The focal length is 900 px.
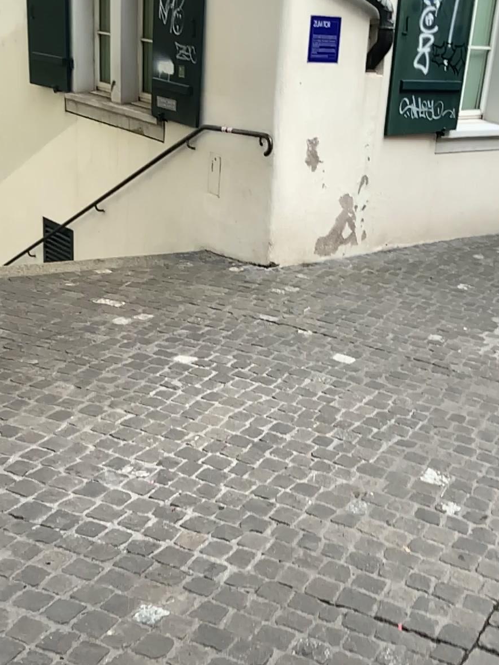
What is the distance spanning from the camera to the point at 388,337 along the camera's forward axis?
4864 mm

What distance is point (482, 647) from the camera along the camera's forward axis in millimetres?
2422

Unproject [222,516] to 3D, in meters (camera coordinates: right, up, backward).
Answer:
(-0.09, -0.62, -3.03)

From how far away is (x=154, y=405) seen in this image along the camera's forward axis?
3847 mm

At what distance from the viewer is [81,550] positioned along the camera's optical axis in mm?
2763

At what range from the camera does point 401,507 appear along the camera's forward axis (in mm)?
3185

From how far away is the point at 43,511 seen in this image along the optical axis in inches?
117

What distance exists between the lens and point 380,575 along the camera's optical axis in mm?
2748

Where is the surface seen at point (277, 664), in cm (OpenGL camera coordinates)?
(7, -86, -229)

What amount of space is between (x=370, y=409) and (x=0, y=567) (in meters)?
1.87

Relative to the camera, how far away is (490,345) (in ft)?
16.1

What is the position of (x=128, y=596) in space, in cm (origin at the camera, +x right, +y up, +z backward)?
(-34, -75, -254)

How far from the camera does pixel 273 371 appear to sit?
14.0ft
